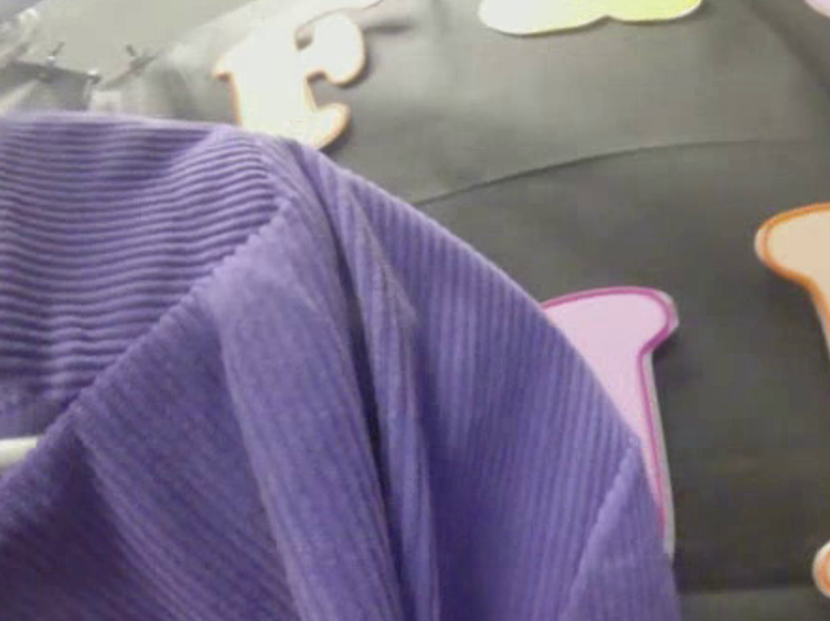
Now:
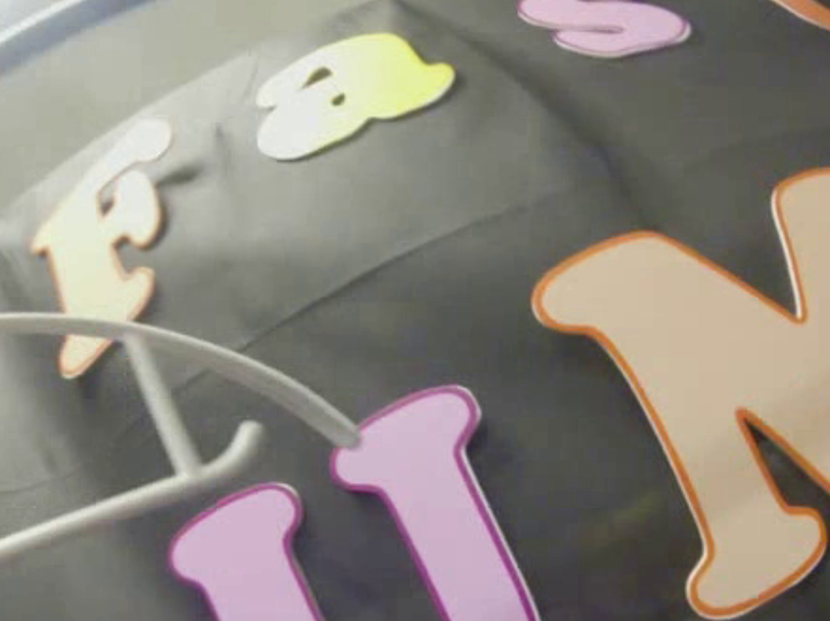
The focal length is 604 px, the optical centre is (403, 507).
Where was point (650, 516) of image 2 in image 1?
[807, 476]
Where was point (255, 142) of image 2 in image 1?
[476, 11]
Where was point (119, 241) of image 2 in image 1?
[314, 76]
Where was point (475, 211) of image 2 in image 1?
[711, 129]
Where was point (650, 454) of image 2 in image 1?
[825, 418]
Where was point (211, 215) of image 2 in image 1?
[421, 69]
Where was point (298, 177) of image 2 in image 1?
[521, 53]
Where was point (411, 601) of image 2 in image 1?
hidden
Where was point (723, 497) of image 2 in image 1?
out of view
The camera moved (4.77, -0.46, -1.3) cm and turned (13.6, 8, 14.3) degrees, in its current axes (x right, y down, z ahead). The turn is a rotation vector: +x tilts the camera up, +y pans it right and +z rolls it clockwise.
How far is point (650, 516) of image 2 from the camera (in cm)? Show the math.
In image 1: (807, 476)
Lens distortion: too large to triangulate
Depth ≈ 39.1 cm
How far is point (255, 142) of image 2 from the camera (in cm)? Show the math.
In image 1: (476, 11)
Lens distortion: too large to triangulate
Depth ≈ 55.6 cm
